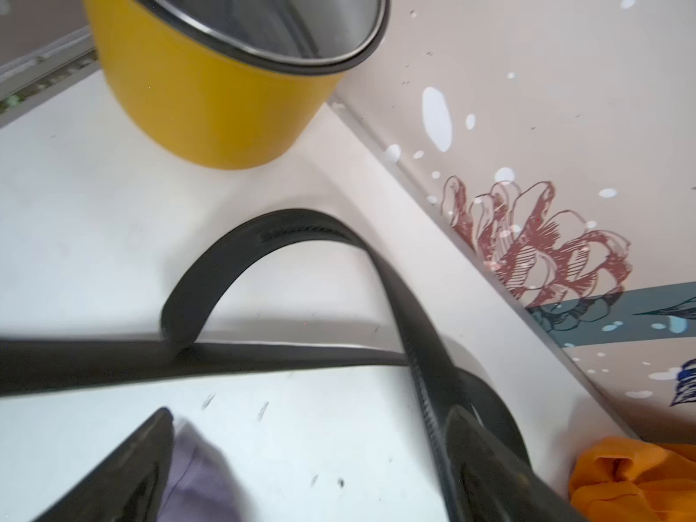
Q1. How far should you strafe to line up with the purple garment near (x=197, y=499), in centimeters? Positive means right.
A1. -6.3

Q2. What's the straight-line gap from fingertip to the yellow pot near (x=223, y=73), in centimeters?
A2. 14.2

Q3. What's the approach-axis offset to the purple garment from the fingertips, in centimeters?
A3. 2.8

Q4. Give the vertical distance between the gripper's pointing direction and the purple garment in the hand-mounted camera view. [centimeters] Count down as positive.
A4. 10.4

